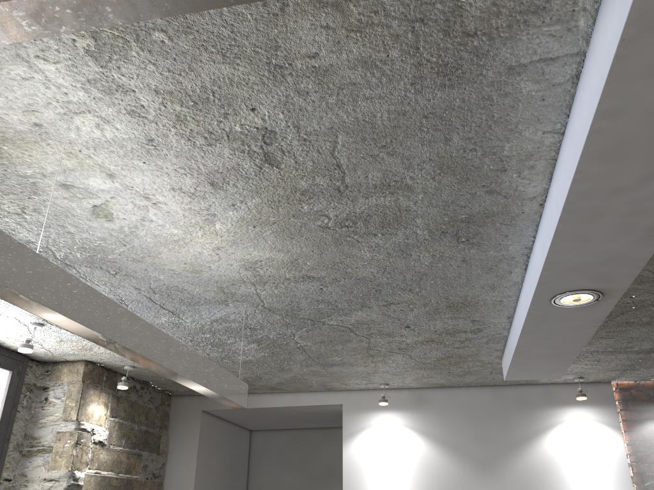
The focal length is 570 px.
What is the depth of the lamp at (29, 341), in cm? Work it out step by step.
Edges: (37, 322), (23, 354)
True size ~ 20.1 cm
Apparent size = sqrt((37 - 23)**2 + (354 - 322)**2) = 35 px
Distance = focal length * true size / apparent size = 570 * 20.1 / 35 = 327.3 cm
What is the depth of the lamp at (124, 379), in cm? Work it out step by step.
Edges: (128, 365), (121, 390)
True size ~ 18.8 cm
Apparent size = sqrt((128 - 121)**2 + (390 - 365)**2) = 26 px
Distance = focal length * true size / apparent size = 570 * 18.8 / 26 = 412.2 cm
